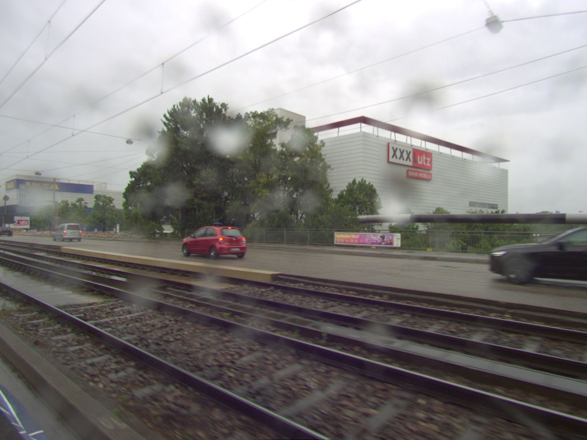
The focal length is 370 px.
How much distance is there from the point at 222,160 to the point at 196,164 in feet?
15.3

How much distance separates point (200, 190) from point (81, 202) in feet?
128

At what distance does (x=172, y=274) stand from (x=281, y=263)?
4.26m

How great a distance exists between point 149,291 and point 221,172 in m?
15.3

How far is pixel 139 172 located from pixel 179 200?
8.06 meters

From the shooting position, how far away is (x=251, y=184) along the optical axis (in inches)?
1406

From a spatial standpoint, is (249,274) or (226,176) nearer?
(249,274)

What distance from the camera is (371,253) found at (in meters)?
19.8

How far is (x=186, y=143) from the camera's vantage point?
38.4 m

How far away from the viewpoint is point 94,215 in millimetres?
56474

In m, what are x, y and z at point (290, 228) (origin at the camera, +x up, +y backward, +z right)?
(-0.65, -28.64, -0.23)

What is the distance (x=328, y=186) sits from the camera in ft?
119

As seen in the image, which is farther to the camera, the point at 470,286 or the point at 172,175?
the point at 172,175

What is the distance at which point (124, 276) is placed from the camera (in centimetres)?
1113

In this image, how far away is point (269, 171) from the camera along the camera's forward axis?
3604 cm

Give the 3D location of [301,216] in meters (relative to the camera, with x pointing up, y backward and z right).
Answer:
(0.40, -38.73, 0.79)

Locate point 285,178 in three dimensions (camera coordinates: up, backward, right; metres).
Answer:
(4.40, -39.63, -0.84)

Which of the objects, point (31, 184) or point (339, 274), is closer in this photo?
point (339, 274)

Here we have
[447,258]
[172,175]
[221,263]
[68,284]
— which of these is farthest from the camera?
[172,175]

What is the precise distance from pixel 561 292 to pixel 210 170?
3462 cm

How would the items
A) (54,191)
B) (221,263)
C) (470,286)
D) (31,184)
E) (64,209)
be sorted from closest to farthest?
1. (470,286)
2. (221,263)
3. (31,184)
4. (64,209)
5. (54,191)

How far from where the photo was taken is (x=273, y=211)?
120 ft

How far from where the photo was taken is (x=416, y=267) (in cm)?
1407
